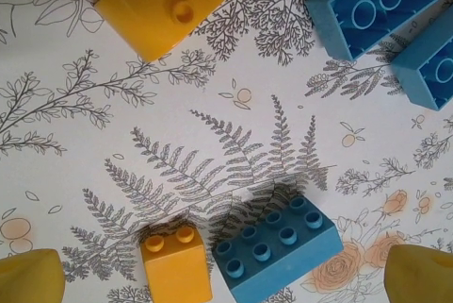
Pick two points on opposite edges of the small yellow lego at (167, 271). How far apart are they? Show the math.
Real span ≈ 3.2 cm
Opposite edges: (145, 277), (207, 261)
Span in pixels = sqrt((207 - 145)^2 + (277 - 261)^2) = 64 px
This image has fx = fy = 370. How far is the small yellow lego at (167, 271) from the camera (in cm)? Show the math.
Depth = focal length * real span / span in pixels = 370 * 3.2 / 64 = 18.5 cm
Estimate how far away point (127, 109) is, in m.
0.169
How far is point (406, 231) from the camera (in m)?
0.255
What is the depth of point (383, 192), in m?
0.236
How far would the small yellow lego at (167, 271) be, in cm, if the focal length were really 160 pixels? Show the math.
Depth = focal length * real span / span in pixels = 160 * 3.2 / 64 = 8.0 cm
